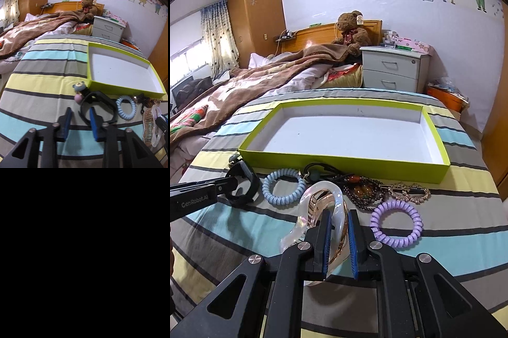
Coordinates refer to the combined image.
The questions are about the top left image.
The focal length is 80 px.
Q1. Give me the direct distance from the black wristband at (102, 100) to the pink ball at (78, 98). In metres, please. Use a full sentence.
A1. The direct distance between the black wristband at (102, 100) and the pink ball at (78, 98) works out to 0.041 m.

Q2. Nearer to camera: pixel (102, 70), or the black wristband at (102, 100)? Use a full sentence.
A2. Of pixel (102, 70) and the black wristband at (102, 100), nearest the camera position is the black wristband at (102, 100).

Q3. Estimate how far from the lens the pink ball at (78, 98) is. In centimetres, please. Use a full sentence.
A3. In this image, the depth of the pink ball at (78, 98) is roughly 12.9 cm.

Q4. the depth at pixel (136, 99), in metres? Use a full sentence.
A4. The camera is separated from pixel (136, 99) by 0.144 m.

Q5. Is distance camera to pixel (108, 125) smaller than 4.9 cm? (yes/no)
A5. No

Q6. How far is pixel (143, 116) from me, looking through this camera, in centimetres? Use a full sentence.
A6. Measured from the camera, pixel (143, 116) is 13.7 cm away.

